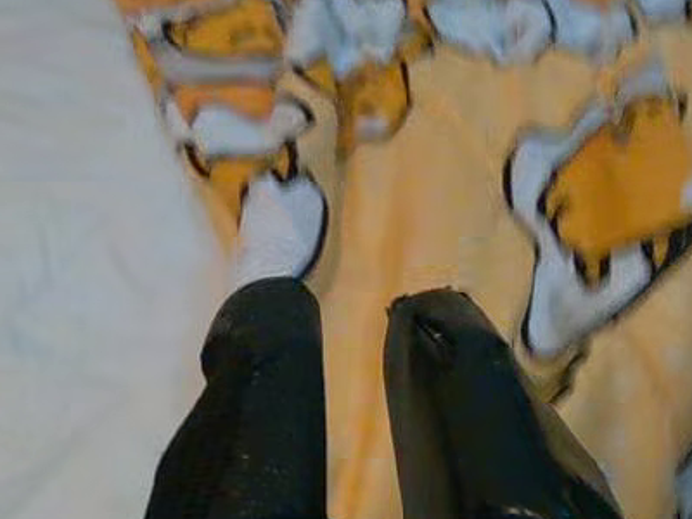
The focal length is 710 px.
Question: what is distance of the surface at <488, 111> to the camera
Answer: 49.9 cm

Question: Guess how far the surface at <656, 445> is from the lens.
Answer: 31.7 cm

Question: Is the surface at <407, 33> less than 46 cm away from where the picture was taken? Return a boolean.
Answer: false

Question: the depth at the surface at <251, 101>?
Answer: 53.0 cm

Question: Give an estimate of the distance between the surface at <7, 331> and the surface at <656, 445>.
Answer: 33.7 cm

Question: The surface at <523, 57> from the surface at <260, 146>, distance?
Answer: 23.7 cm

